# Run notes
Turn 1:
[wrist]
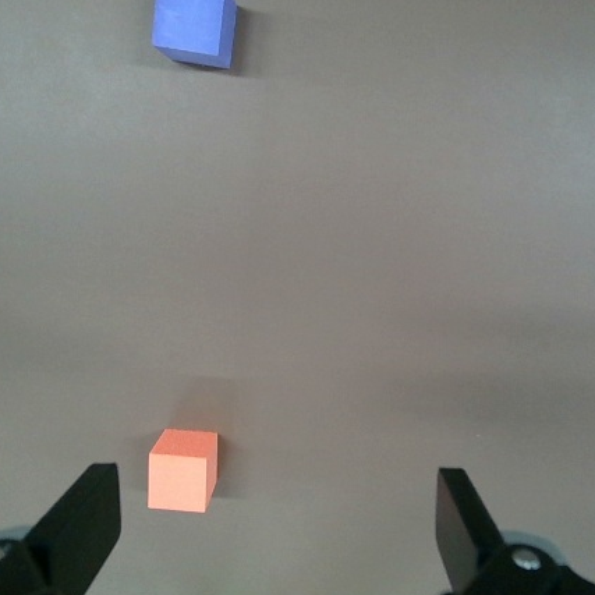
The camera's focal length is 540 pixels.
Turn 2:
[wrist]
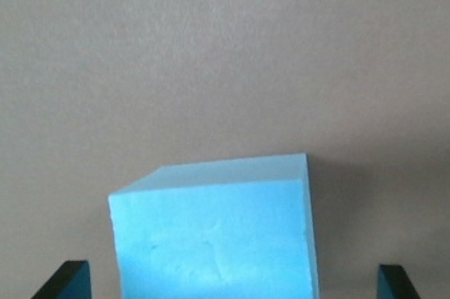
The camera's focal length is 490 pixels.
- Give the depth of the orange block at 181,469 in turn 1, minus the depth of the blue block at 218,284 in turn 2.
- 0.407m
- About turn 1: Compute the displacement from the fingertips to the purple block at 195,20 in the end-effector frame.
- left by 0.093m, up by 0.249m, forward by 0.334m
